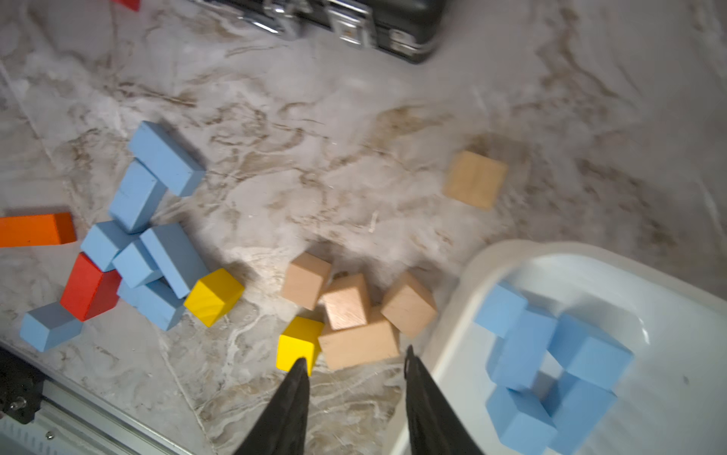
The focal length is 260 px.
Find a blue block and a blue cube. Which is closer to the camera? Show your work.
Blue block: at (167, 160), depth ~ 21.6 cm
Blue cube: at (523, 424), depth ~ 18.3 cm
Compare the depths: 18.3 < 21.6
Closer to the camera: blue cube
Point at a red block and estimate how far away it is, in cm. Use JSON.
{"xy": [89, 297], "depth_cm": 23.5}
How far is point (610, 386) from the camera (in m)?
0.171
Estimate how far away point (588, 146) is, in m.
0.178
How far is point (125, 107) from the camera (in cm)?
23.2
